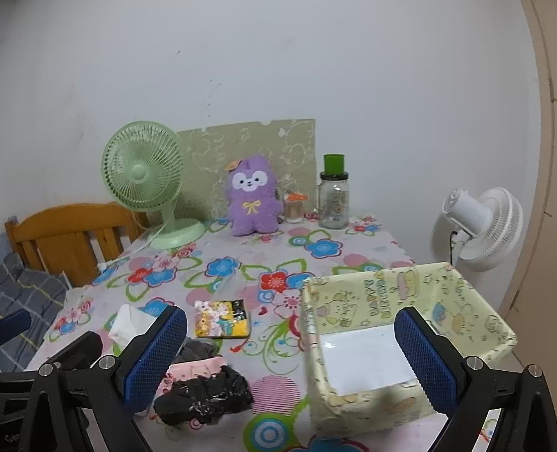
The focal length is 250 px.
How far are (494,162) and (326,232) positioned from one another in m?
0.767

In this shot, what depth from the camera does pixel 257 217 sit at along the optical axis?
62.6cm

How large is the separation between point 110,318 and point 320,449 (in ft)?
1.289

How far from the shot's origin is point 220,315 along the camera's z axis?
0.321 metres

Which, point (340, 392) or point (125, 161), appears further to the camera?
point (125, 161)

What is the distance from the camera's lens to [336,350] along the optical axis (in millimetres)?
273

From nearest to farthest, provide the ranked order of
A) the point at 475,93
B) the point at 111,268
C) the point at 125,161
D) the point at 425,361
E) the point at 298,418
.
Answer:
the point at 425,361 < the point at 298,418 < the point at 125,161 < the point at 111,268 < the point at 475,93

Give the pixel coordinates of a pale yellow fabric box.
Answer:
[394, 349]

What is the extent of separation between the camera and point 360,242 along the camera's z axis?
1.827 feet

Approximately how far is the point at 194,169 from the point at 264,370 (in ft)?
2.024

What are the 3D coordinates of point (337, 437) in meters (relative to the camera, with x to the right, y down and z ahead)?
(0.052, 0.194, 0.166)

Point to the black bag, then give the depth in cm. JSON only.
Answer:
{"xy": [206, 399], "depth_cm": 19.7}

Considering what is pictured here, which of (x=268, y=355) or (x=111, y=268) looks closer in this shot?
(x=268, y=355)

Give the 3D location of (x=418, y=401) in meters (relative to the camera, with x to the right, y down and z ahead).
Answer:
(0.107, 0.136, 0.137)

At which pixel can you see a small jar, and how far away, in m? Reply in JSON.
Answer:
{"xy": [294, 208], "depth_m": 0.679}

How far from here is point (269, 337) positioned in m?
0.320

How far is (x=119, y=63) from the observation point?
0.568m

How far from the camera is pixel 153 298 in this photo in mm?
412

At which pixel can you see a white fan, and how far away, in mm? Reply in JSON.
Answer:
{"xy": [480, 226], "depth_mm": 583}

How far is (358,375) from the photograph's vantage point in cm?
23.8

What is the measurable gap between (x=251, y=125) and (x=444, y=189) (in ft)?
2.225
